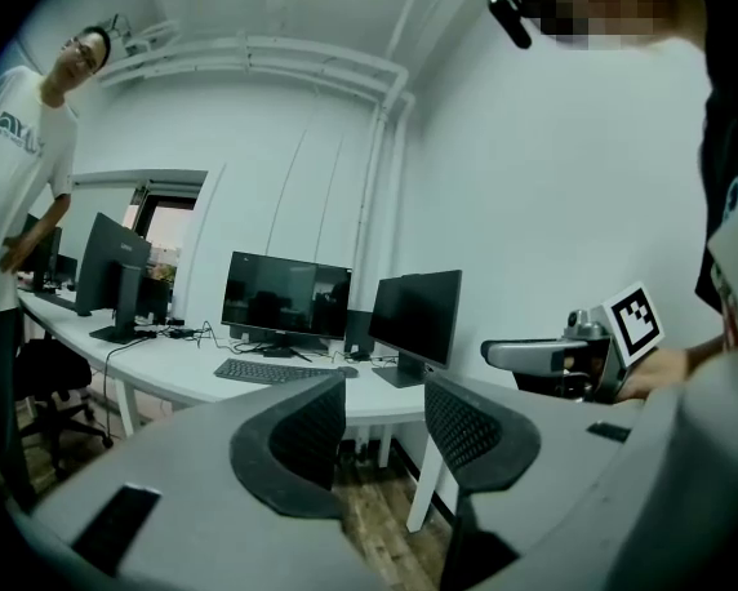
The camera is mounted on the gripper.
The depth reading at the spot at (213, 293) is 1023 millimetres.
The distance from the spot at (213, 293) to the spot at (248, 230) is 442 millimetres.
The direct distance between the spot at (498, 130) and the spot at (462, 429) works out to 1286 millimetres.
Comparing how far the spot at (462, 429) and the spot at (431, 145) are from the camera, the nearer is the spot at (462, 429).
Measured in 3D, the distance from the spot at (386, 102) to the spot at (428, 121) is 446 millimetres.
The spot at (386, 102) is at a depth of 1209 millimetres.
